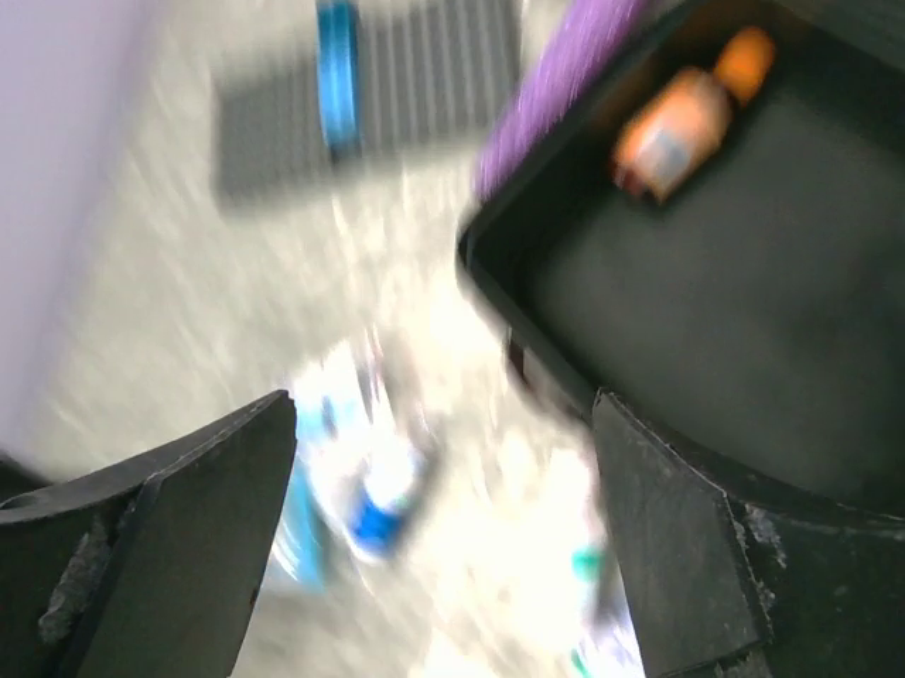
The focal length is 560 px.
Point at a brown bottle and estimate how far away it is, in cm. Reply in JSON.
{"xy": [680, 127], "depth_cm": 31.5}
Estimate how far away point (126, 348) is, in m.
0.57
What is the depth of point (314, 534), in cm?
42.0
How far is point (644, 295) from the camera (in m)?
0.35
